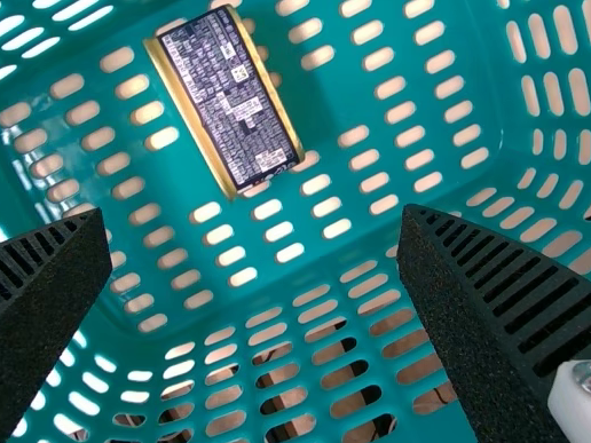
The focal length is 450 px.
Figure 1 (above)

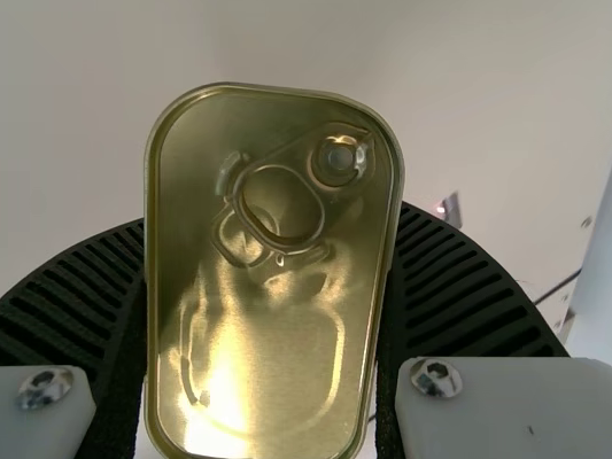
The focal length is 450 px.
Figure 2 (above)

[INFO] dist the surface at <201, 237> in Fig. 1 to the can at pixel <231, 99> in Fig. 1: 10.8 centimetres
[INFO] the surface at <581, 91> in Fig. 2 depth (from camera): 36.5 centimetres
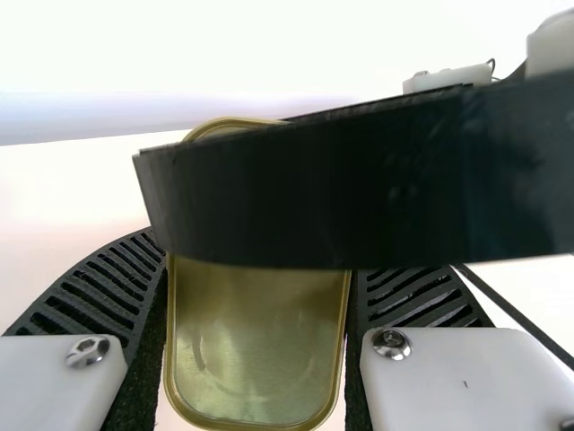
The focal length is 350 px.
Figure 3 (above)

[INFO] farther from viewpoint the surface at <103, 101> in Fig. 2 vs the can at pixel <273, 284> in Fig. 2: the surface at <103, 101> in Fig. 2
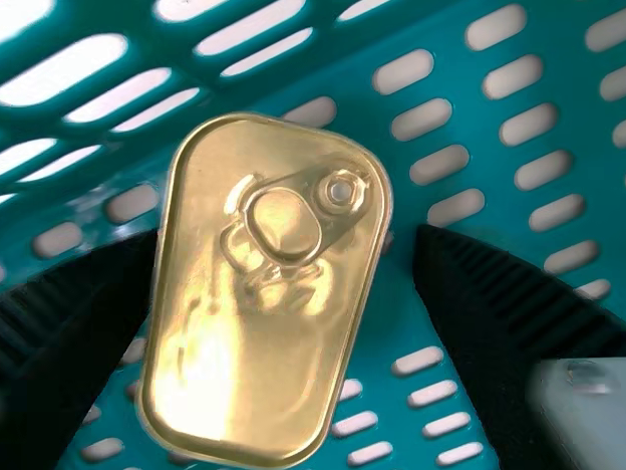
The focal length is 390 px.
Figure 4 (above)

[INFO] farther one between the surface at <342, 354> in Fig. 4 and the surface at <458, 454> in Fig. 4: the surface at <458, 454> in Fig. 4
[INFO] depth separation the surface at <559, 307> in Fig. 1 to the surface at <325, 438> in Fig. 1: 11.1 centimetres
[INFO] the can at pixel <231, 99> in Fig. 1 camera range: 23.0 centimetres
